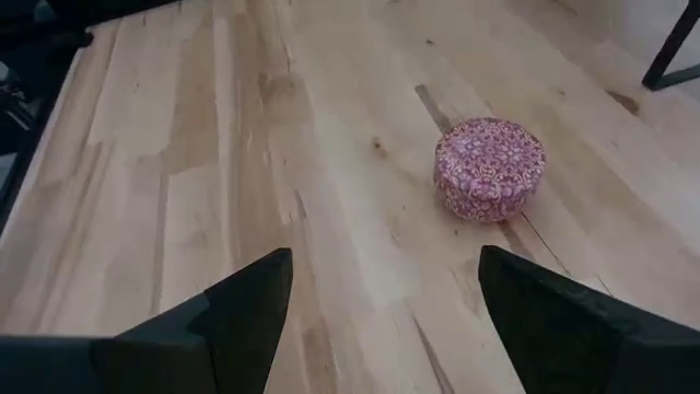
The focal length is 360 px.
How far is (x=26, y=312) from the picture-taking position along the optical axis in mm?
239

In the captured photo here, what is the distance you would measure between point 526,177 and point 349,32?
26.9 centimetres

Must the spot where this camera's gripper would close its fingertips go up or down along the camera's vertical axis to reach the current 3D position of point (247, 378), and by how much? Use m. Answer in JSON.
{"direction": "down", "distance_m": 0.019}

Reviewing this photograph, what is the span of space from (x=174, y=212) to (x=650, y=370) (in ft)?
0.933

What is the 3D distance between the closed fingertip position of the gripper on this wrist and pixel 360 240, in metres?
0.123

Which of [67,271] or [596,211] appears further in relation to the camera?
[67,271]

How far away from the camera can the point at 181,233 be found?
10.15 inches

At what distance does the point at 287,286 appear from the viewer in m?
0.099

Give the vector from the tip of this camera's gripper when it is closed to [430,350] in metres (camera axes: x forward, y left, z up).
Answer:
(0.078, -0.031, -0.061)

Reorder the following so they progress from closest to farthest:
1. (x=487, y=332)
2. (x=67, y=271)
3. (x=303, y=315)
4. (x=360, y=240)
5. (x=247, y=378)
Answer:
(x=247, y=378) → (x=487, y=332) → (x=303, y=315) → (x=360, y=240) → (x=67, y=271)

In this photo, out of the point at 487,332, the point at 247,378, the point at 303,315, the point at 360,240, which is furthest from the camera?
the point at 360,240

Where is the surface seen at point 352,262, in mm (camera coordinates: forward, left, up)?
(224, 0, -39)

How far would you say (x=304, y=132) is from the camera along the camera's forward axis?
299 millimetres

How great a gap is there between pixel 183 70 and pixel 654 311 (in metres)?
0.447

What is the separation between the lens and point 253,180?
0.911 feet

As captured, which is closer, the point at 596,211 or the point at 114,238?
the point at 596,211

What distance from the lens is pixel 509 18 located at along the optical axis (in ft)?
1.143

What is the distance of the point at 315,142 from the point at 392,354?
172 millimetres

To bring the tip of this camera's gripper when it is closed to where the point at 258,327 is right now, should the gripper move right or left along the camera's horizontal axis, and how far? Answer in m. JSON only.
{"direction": "left", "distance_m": 0.031}

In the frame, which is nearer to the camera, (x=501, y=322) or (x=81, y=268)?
(x=501, y=322)

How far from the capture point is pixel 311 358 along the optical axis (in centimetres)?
19.4

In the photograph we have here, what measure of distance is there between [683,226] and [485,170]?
0.397ft

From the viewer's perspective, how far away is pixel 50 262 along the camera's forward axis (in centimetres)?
26.1

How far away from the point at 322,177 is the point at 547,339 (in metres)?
0.209

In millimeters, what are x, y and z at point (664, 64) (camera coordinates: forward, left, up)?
(248, -220, 96)

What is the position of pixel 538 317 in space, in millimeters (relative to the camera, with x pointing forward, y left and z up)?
(78, -41, -26)

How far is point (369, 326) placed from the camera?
0.654 ft
